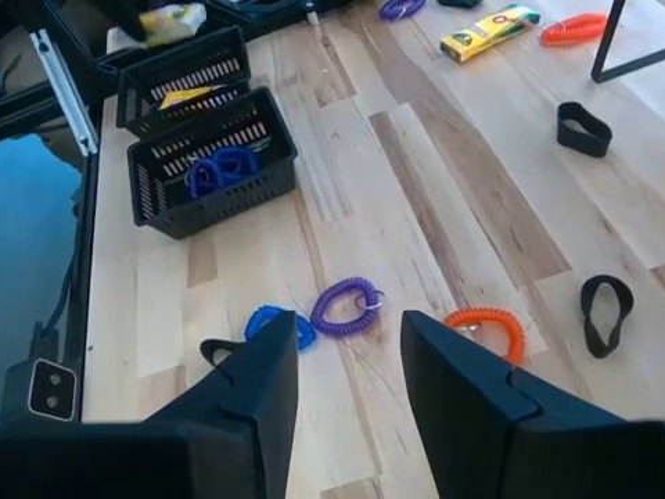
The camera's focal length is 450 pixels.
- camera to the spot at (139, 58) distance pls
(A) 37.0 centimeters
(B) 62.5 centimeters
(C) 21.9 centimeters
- B
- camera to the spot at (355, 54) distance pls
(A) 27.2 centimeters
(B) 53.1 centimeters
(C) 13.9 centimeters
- B
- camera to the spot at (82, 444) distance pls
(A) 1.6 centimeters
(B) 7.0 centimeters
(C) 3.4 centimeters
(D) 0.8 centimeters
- C
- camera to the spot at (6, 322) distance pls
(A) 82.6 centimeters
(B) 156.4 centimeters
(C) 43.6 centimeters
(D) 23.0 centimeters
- B
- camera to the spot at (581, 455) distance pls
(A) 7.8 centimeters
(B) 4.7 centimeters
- B
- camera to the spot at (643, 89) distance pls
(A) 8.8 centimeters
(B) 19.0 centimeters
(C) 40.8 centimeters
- C
